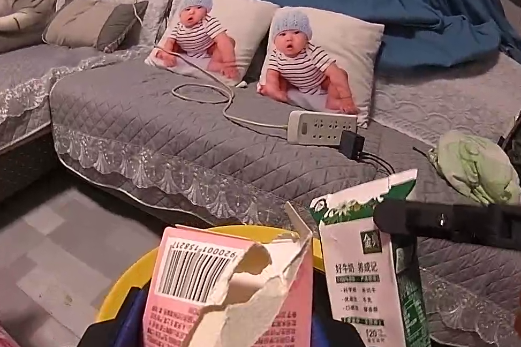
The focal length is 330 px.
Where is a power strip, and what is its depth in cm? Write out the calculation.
Position in the image: (307, 127)
Edges: (320, 145), (323, 112)
Apparent span = √((323 - 320)² + (145 - 112)²) = 33 px
Actual span ≈ 7.8 cm
Distance = focal length × actual span / apparent span = 330 × 7.8 / 33 = 78.0 cm
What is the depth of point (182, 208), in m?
0.862
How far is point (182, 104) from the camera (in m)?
0.843
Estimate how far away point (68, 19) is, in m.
1.328
